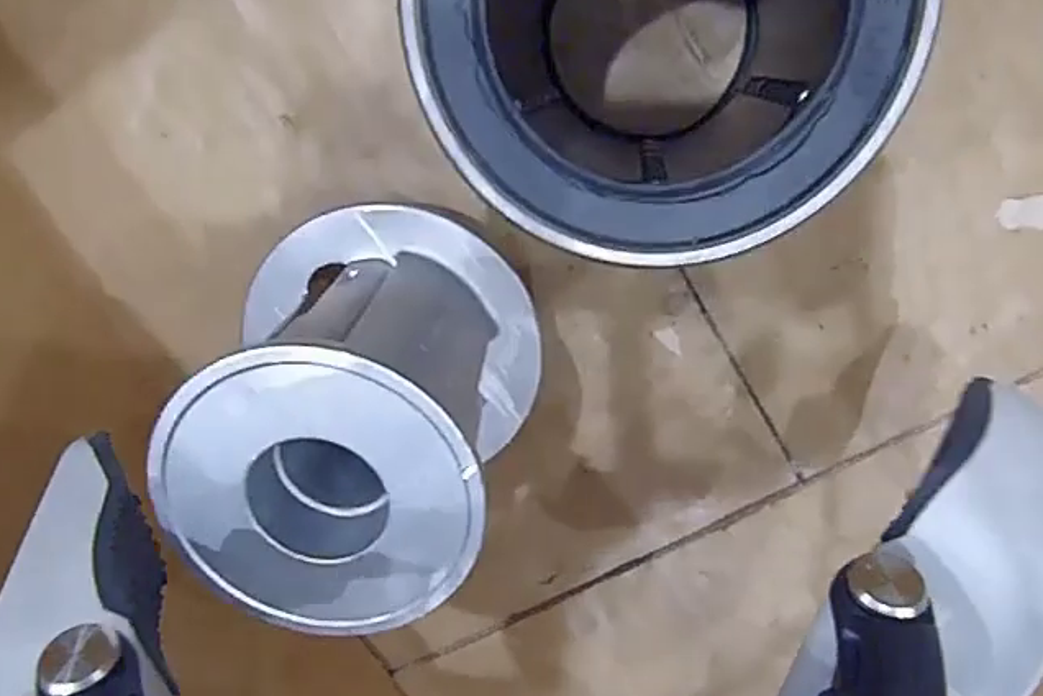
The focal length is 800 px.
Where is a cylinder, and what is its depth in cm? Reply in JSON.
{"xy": [318, 468], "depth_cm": 11.3}
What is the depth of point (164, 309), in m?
0.164
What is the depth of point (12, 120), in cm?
15.2
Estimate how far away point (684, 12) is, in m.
0.138
